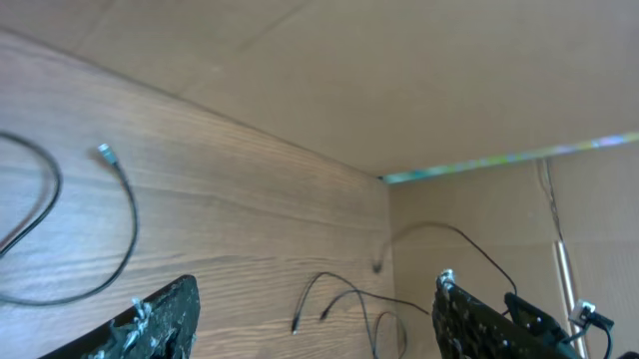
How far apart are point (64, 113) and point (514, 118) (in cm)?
75.4

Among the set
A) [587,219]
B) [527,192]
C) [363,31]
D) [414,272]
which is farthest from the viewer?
[414,272]

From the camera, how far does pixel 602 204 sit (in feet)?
2.402

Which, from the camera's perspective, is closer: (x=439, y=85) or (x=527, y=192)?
(x=439, y=85)

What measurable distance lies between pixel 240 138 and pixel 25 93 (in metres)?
0.321

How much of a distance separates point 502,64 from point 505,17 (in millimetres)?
100

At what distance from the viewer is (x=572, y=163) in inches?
31.00

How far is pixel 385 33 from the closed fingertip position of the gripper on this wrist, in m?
0.396

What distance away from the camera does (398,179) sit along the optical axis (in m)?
1.078

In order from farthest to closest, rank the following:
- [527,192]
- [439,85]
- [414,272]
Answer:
[414,272], [527,192], [439,85]

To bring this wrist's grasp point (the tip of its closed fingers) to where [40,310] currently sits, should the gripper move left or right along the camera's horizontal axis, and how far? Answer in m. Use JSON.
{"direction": "left", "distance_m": 0.320}

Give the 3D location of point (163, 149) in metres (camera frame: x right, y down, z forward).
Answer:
(-0.251, -0.049, 0.516)

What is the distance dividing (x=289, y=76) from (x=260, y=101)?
94 millimetres

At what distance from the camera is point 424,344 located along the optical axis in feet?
3.024

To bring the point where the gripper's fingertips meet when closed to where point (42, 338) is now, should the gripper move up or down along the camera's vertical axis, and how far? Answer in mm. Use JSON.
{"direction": "down", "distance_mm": 147}

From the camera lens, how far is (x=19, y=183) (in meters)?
0.375

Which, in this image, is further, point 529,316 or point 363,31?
point 529,316

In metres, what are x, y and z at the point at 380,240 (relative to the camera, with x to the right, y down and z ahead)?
(0.183, 0.186, 0.989)

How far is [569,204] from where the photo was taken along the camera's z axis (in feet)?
2.528

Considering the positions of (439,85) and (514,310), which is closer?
(439,85)

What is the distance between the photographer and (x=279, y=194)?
2.282 feet

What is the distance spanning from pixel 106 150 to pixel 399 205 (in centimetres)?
83.5

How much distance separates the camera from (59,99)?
41.9cm

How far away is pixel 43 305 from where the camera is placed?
0.372 m

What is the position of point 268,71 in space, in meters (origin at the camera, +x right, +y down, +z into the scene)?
(-0.080, -0.165, 0.492)

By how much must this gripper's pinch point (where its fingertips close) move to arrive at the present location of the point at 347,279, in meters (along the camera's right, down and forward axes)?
(0.070, 0.221, 0.732)

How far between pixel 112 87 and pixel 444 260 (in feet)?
2.912
